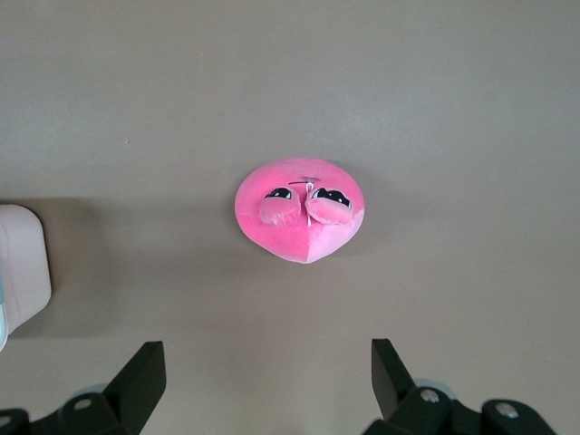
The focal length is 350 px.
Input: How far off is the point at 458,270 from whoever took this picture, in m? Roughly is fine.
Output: 0.61 m
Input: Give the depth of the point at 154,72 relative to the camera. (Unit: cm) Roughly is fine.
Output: 56 cm
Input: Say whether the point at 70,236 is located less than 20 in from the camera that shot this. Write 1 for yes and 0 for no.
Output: 0
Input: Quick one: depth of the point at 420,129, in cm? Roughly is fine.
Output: 57 cm
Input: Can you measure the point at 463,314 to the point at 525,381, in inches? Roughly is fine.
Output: 7 in
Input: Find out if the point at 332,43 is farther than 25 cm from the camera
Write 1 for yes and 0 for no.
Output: 1
